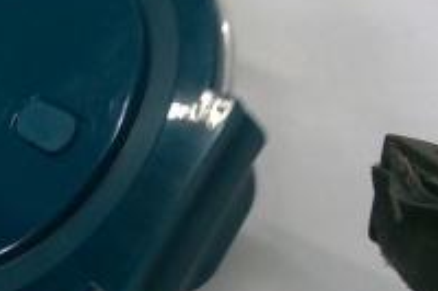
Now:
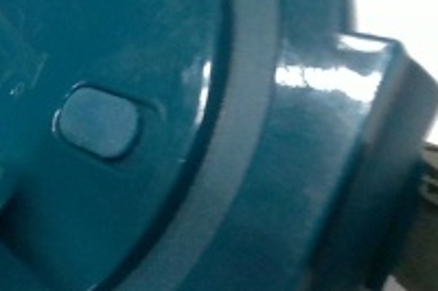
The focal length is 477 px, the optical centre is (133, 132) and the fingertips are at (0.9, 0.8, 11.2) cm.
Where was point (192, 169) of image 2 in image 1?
[107, 164]
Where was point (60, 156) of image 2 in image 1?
[13, 147]
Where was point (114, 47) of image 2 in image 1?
[65, 74]
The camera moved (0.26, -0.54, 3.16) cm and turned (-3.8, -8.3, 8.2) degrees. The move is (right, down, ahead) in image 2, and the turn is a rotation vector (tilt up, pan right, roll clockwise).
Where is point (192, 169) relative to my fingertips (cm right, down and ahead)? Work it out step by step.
Match in image 1: (107, 164)
Lens distortion: small
Without the rotation = (107, 164) rotated by (3.8, 8.3, -8.2) degrees = (179, 131)
Shift in y = 131 - 169 = -38 px
Pixels from centre = 131 - 132 = -1 px
Depth = (focal length · move down - pixels from centre · move ahead) / shift = (477 · (-0.54) - (-1) · 3.16) / (-38) = (-257.58 - (-3.16)) / (-38) = -254.42 / (-38) = 6.7 cm
Right of the camera = (x - centre x) · depth / focal length = (192 - 133) · 6.7 / 477 = 0.8 cm
Down from the camera = (y - centre y) · depth / focal length = (169 - 132) · 6.7 / 477 = 0.5 cm
Offset = (right, down, depth) - fingertips = (0.8, 0.5, 6.7) - (0.9, 0.8, 11.2) = (-0.1, -0.3, -4.5) cm
If I closed now, would that point be between the fingertips? maybe
